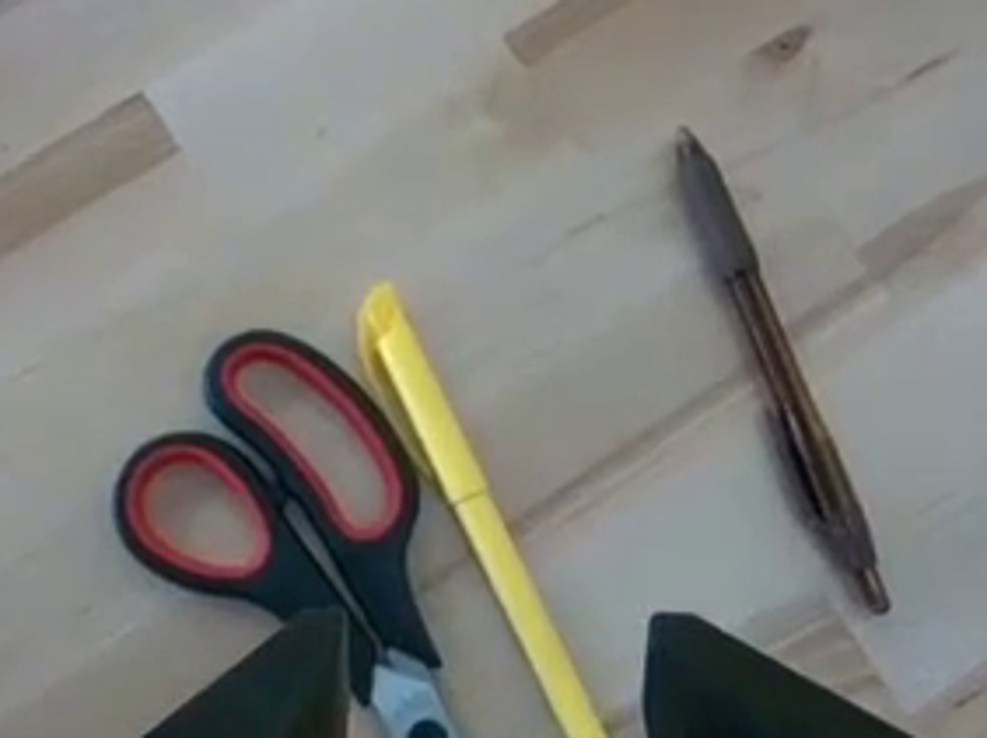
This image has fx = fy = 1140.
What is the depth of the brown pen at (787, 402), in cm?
31.2
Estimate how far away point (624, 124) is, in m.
0.32
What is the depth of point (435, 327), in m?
0.32
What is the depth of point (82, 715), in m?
0.30
